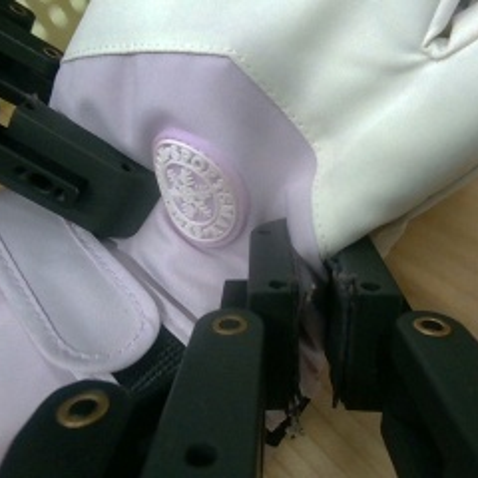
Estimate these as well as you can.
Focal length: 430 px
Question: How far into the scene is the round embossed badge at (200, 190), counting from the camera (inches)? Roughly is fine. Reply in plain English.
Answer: The range from the camera to the round embossed badge at (200, 190) is 4 in.

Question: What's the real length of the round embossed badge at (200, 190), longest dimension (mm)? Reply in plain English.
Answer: The estimated length of the round embossed badge at (200, 190) is 25 mm.

